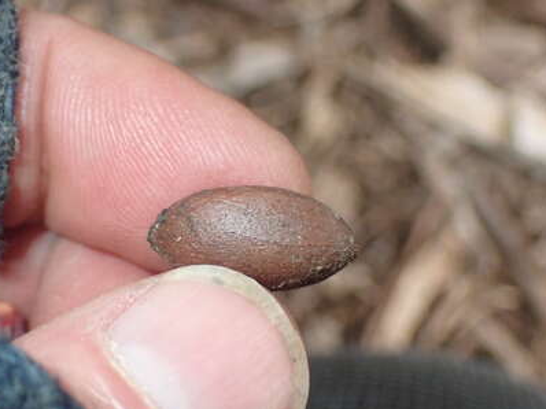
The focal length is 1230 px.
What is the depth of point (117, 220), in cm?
12.4
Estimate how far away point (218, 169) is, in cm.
12.2
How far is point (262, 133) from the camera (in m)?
0.123
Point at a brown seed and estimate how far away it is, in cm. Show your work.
Position in the image: (257, 235)
Opposite edges: (155, 224), (355, 246)
Size in pixels = √((355 - 155)² + (246 - 224)²) = 201 px
Physical size ≈ 1.7 cm
Distance from the camera = focal length · physical size / size in pixels = 1230 · 1.7 / 201 = 10.4 cm
